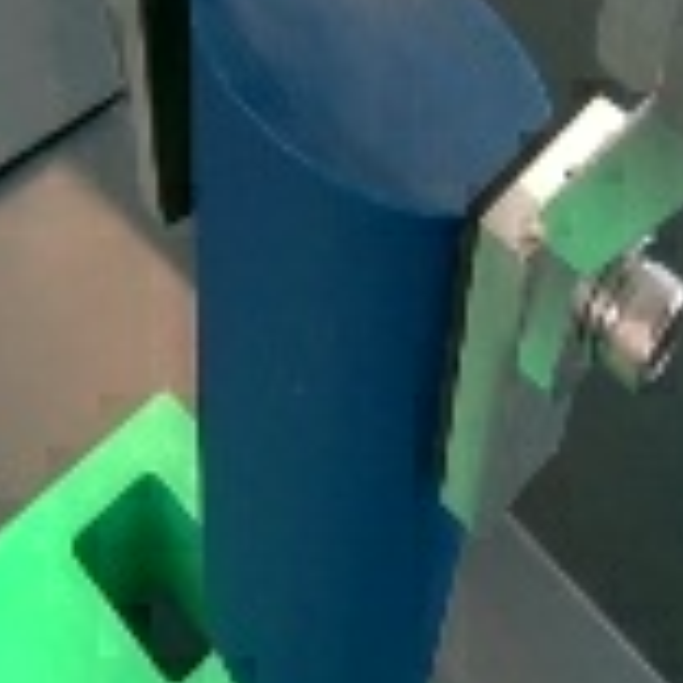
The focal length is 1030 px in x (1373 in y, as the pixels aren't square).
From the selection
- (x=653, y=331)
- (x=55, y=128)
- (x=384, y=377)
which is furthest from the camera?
(x=55, y=128)

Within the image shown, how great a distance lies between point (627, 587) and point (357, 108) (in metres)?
0.28

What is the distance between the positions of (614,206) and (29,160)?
405mm

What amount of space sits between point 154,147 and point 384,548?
56 mm

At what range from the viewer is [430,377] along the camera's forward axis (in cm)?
13.5

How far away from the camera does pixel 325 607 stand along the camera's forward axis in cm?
16.0

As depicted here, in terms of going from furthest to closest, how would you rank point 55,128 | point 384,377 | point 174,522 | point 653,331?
point 55,128
point 174,522
point 384,377
point 653,331

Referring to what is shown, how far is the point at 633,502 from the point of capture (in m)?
0.37

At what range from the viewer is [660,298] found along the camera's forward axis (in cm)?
11.2

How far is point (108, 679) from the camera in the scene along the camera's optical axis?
0.29 metres

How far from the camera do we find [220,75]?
12.9 cm

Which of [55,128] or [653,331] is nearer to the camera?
[653,331]

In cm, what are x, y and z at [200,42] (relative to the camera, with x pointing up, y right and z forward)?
(2.8, -1.8, 13.3)

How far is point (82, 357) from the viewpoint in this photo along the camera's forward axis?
418 mm

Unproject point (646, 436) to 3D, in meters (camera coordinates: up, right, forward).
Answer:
(-0.025, 0.105, 0.358)

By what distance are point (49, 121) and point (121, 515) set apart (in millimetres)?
196

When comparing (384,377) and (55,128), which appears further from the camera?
(55,128)

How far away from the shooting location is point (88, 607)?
30.4 centimetres

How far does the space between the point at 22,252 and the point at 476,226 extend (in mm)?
358

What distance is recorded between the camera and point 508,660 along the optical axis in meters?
0.37

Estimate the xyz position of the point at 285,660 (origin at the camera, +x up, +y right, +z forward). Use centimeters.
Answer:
(-4.1, -0.9, 17.0)
